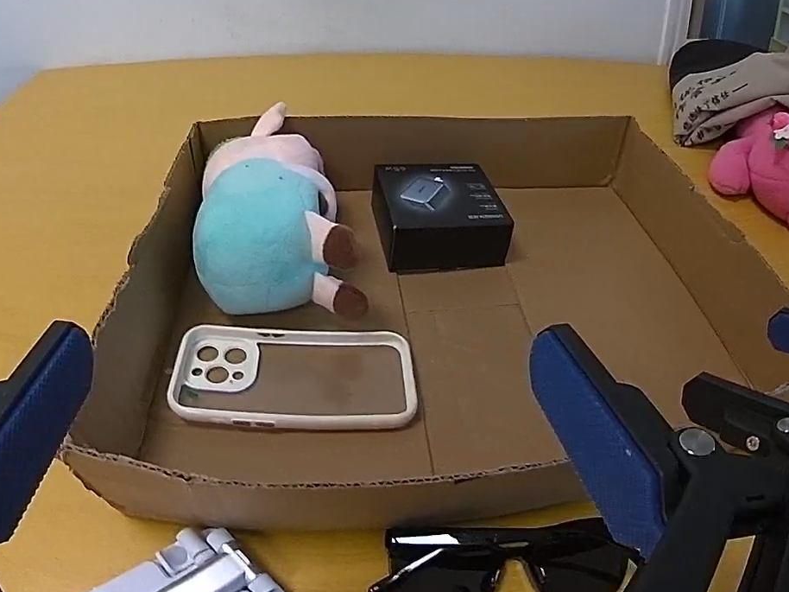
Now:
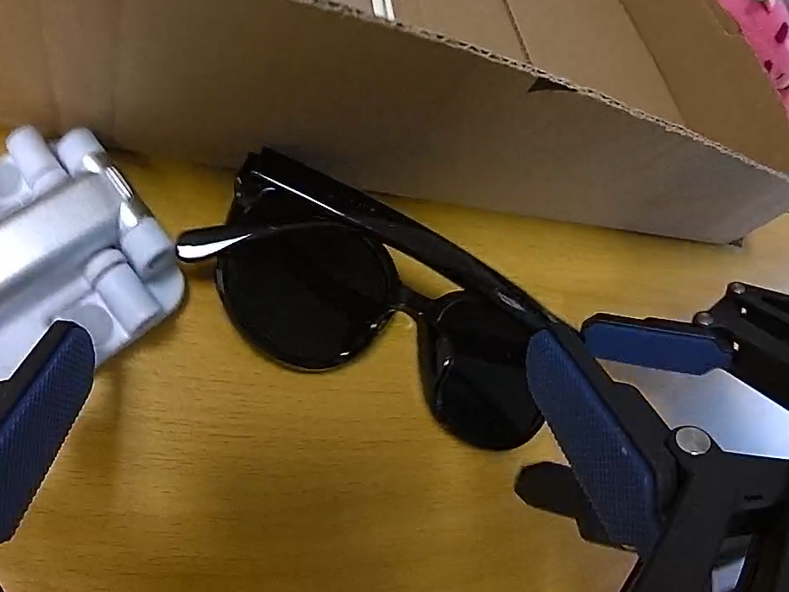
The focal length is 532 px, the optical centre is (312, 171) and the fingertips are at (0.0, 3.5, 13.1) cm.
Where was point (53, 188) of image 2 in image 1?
[207, 561]
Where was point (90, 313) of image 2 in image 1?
out of view
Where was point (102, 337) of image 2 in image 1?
out of view
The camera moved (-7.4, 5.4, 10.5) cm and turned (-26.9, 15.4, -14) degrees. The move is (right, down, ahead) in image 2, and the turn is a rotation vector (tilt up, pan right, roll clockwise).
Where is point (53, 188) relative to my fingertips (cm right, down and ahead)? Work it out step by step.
In image 1: (207, 561)
Lens distortion: too large to triangulate
Estimated depth ≈ 13.0 cm
Right of the camera ≈ -6.9 cm
Down from the camera ≈ 0.5 cm
Offset = (right, down, depth) − fingertips = (-6.9, 0.5, 13.0) − (0.0, 3.5, 13.1) = (-6.9, -3.0, -0.1) cm
Between the fingers? no
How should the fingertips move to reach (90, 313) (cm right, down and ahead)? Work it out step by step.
In image 1: out of view, so can't triangulate
Estimated depth ≈ 12.4 cm
Right of the camera ≈ -5.7 cm
Down from the camera ≈ 3.6 cm
Offset = (right, down, depth) − fingertips = (-5.7, 3.6, 12.4) − (0.0, 3.5, 13.1) = (-5.7, 0.1, -0.7) cm
Between the fingers? no
